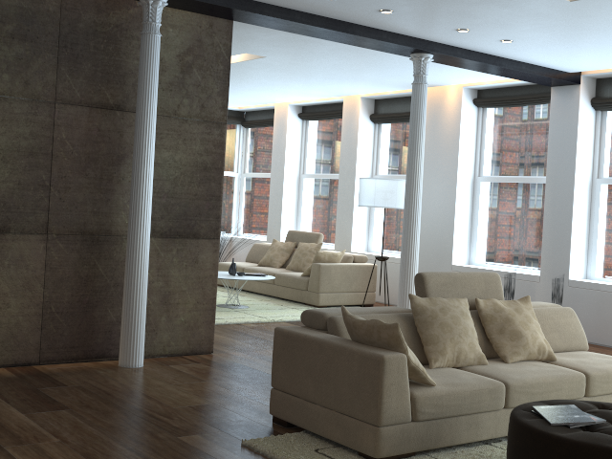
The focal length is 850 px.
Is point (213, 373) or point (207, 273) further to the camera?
point (207, 273)

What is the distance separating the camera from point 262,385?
246 inches

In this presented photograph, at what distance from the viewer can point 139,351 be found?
261 inches

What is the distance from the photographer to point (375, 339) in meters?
4.64

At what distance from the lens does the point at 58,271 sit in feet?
21.4

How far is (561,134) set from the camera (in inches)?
386

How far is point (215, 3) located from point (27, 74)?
5.14ft

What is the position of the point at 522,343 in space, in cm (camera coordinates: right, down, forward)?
(143, 75, 565)

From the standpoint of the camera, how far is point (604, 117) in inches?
385

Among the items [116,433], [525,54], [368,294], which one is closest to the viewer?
[116,433]

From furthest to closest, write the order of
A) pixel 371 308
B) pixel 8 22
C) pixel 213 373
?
pixel 213 373 → pixel 8 22 → pixel 371 308

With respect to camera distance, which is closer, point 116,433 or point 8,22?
point 116,433

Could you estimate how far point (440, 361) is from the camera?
5237 millimetres

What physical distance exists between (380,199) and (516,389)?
5.59 meters

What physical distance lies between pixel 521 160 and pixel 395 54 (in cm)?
264

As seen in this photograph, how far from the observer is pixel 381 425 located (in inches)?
176

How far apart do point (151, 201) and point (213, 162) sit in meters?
0.84

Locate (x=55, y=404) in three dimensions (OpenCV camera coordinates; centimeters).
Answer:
(-157, 110, 533)

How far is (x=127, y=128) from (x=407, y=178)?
293cm

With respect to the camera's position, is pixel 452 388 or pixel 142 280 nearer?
pixel 452 388

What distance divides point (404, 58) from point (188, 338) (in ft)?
13.1

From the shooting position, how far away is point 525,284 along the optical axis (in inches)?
400

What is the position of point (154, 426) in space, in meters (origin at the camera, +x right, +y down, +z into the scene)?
(-0.89, 1.15, 4.99)
